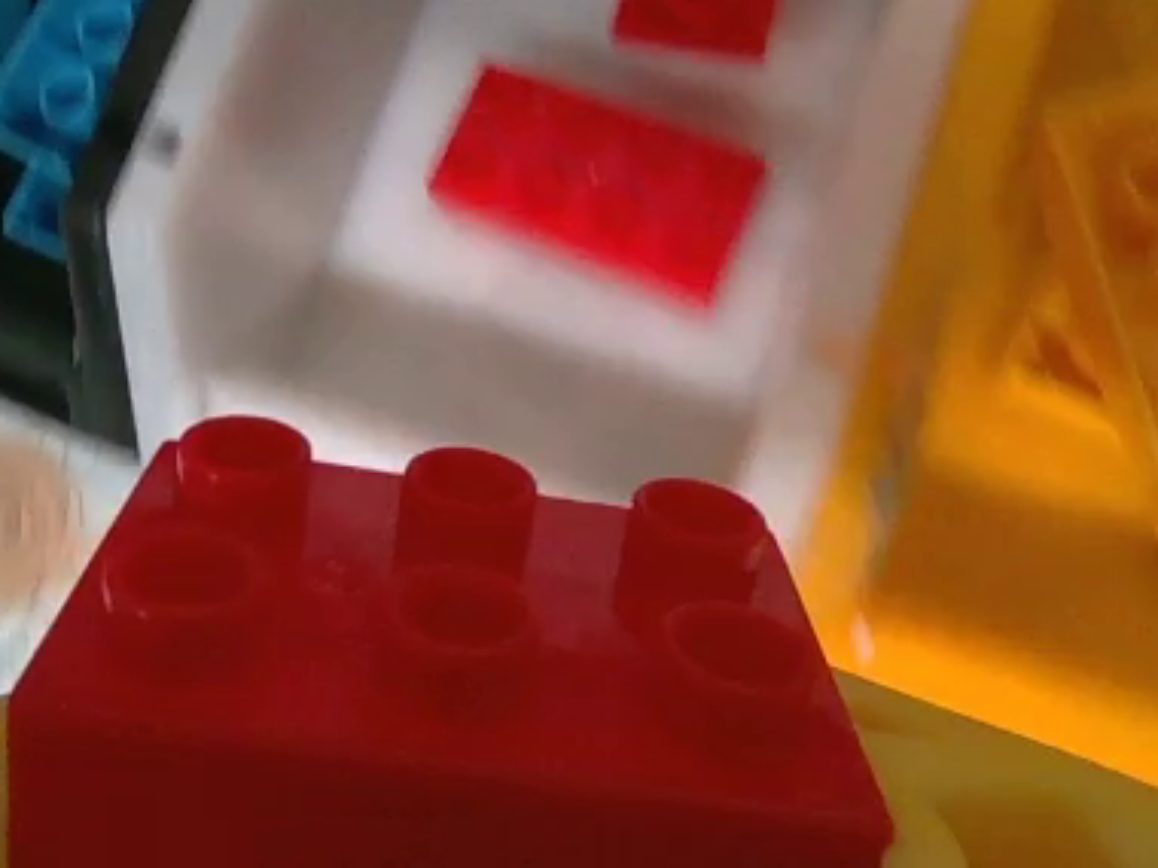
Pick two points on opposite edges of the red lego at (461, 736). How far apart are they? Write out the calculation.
Real size ~ 4.5 cm
Edge pixels: (26, 675), (877, 795)
Apparent size = sqrt((877 - 26)**2 + (795 - 675)**2) = 859 px
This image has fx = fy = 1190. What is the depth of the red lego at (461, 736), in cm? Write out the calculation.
Distance = focal length * real size / apparent size = 1190 * 4.5 / 859 = 6.2 cm
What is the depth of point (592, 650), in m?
0.069
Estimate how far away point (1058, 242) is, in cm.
20.4
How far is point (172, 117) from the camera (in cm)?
20.1
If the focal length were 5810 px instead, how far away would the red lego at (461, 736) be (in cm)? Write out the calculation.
Distance = focal length * real size / apparent size = 5810 * 4.5 / 859 = 30.4 cm
